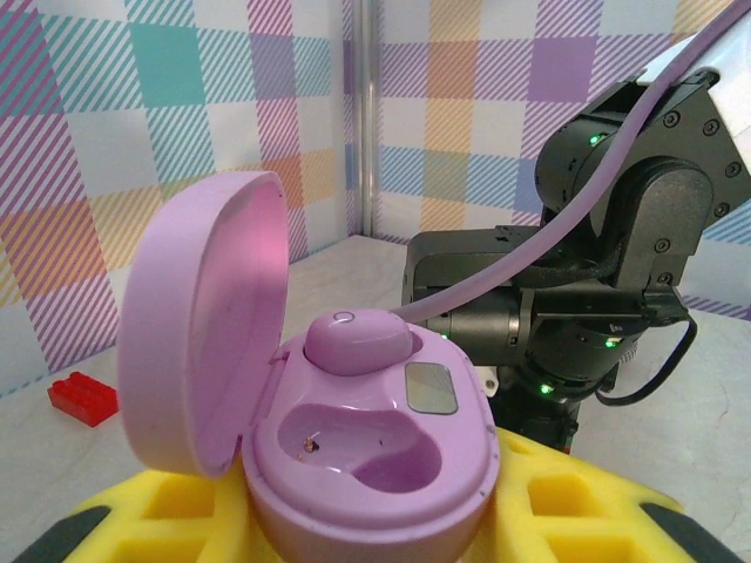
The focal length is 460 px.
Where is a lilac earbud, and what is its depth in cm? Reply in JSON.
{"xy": [360, 340], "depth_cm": 8.4}
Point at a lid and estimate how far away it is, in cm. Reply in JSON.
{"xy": [178, 352], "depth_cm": 4.7}
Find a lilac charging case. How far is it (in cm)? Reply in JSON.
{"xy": [373, 466], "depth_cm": 6.8}
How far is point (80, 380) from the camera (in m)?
0.43
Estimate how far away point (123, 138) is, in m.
0.52
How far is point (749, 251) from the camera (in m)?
0.62
